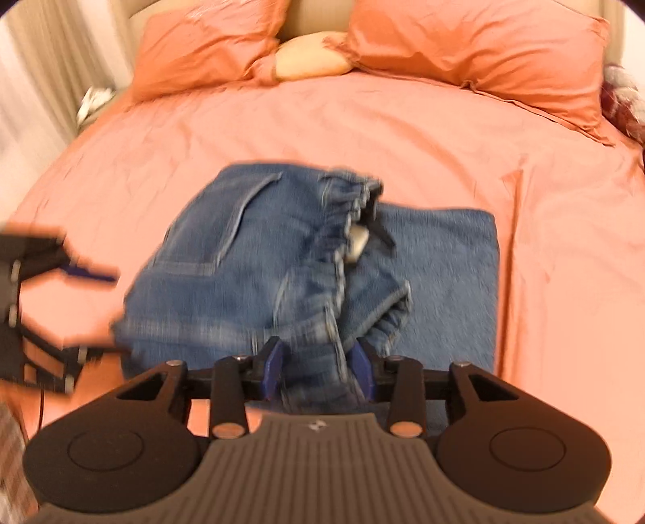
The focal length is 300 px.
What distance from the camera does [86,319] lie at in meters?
0.335

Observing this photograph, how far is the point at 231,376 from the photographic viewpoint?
3.15 inches

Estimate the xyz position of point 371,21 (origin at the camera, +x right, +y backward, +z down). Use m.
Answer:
(0.114, -0.517, -0.580)

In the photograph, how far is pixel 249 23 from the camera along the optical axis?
59.0 centimetres

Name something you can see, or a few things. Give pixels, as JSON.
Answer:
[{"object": "gathered elastic waistband", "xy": [343, 241]}]

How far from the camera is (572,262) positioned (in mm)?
266

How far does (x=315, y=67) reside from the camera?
2.003 feet

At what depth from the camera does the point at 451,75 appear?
51.4 centimetres

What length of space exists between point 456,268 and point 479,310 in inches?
1.86

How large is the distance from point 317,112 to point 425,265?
39.3 centimetres

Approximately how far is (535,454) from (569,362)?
0.268m

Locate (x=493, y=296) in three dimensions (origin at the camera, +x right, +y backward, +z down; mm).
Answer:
(159, -249, 23)

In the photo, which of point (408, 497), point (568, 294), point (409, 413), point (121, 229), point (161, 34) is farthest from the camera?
point (161, 34)

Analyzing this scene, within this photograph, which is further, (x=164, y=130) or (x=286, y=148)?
(x=164, y=130)

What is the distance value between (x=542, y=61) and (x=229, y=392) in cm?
72.8

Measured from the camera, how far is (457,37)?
0.443 m

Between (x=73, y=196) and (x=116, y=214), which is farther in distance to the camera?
(x=73, y=196)

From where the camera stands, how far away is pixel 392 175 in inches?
15.16
